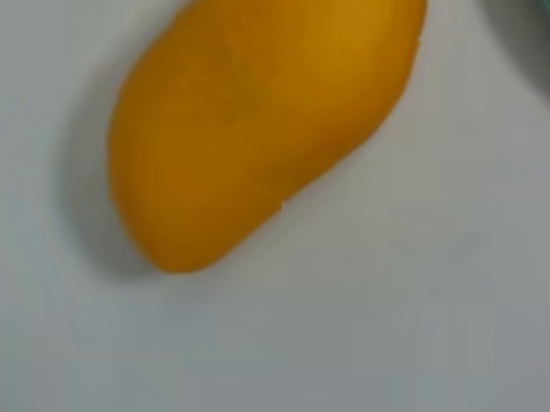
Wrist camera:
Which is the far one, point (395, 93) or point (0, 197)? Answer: point (0, 197)
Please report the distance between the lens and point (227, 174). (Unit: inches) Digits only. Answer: 11.8
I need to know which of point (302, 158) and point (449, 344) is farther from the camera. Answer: point (449, 344)
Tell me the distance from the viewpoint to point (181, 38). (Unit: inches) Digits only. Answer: 12.2
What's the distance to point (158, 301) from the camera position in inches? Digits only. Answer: 14.1
